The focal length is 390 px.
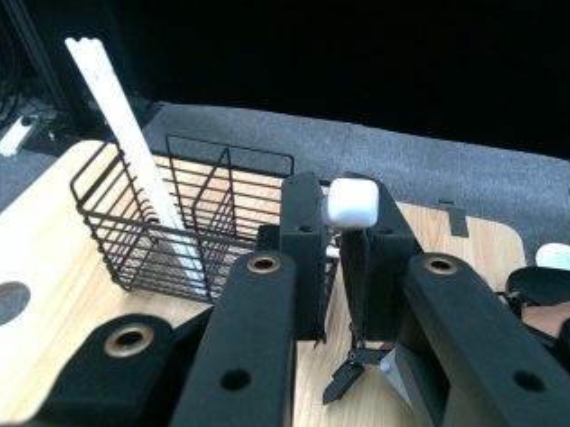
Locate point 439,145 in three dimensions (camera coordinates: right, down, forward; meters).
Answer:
(0.644, -0.286, 1.597)

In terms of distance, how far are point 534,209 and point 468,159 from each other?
0.318 metres

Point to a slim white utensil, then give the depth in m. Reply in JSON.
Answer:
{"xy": [354, 202], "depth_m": 0.085}

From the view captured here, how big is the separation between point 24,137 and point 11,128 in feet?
0.283

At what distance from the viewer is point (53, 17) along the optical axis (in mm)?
1274

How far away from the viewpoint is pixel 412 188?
4.656 feet

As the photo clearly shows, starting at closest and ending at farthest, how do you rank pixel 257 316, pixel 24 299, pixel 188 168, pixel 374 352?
pixel 257 316
pixel 374 352
pixel 24 299
pixel 188 168

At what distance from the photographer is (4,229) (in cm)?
45.6

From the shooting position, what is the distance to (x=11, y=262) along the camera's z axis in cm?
42.5

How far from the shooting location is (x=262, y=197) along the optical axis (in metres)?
0.492

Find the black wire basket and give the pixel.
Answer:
(116, 240)

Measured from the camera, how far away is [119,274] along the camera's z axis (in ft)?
1.349

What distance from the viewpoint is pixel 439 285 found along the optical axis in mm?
70

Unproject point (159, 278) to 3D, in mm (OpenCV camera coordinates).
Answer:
(-129, 67, 413)

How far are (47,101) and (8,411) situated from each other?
1756 mm

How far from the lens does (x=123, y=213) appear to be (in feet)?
1.470

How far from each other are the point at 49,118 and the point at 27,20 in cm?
50.0

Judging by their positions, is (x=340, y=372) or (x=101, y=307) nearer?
(x=340, y=372)

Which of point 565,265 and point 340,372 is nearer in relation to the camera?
point 340,372
